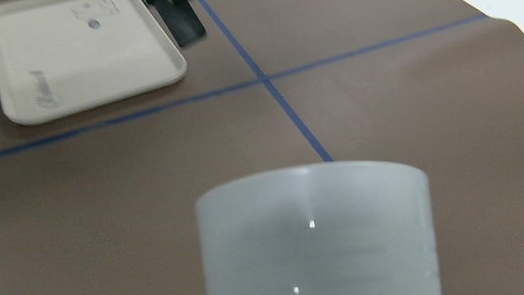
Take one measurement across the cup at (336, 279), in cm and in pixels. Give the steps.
True span ≈ 5.4 cm
Endpoints: (208, 294), (438, 268)
Span in the image = √((438 - 208)² + (294 - 268)²) = 231 px
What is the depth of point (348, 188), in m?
0.10
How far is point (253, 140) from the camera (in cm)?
53.7
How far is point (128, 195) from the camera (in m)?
0.47
